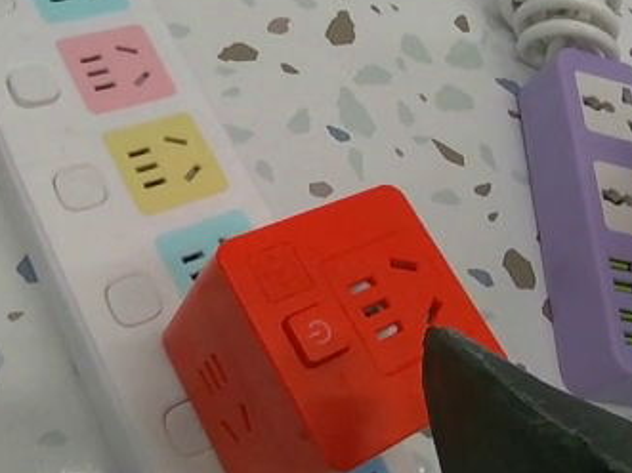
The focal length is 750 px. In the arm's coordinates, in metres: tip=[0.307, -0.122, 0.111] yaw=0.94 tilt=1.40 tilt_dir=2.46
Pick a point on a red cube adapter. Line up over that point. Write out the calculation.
Red cube adapter: pixel (294, 338)
Where the gripper would land: (144, 438)
Error right in the image: about 0.024 m
Error up in the image: about 0.009 m
Image right, in the arm's axes = (cos(yaw), sin(yaw)) = (cos(0.94), sin(0.94)) = (0.590, 0.808)
Image up, in the arm's axes = (-sin(yaw), cos(yaw)) = (-0.808, 0.590)
Move = error right * image right + error up * image up = 0.024 * (0.590, 0.808) + 0.009 * (-0.808, 0.590) = (0.007, 0.025) m
Goal = tip + move = (0.307, -0.122) + (0.007, 0.025) = (0.314, -0.097) m
Length of the move = sqrt(0.007^2 + 0.025^2) = 0.026 m
Lined up before the move (within 0.02 m)? 0.026 >= 0.02, so no
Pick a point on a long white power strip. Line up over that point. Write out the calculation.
Long white power strip: pixel (115, 163)
Where the gripper would land: (144, 438)
Error right in the image: about -0.016 m
Error up in the image: about 0.090 m
Image right, in the arm's axes = (cos(yaw), sin(yaw)) = (cos(0.94), sin(0.94)) = (0.590, 0.808)
Image up, in the arm's axes = (-sin(yaw), cos(yaw)) = (-0.808, 0.590)
Move = error right * image right + error up * image up = -0.016 * (0.590, 0.808) + 0.090 * (-0.808, 0.590) = (-0.082, 0.040) m
Goal = tip + move = (0.307, -0.122) + (-0.082, 0.040) = (0.225, -0.082) m
Length of the move = sqrt((-0.082)^2 + 0.040^2) = 0.091 m
Lined up before the move (within 0.02 m)? 0.091 >= 0.02, so no
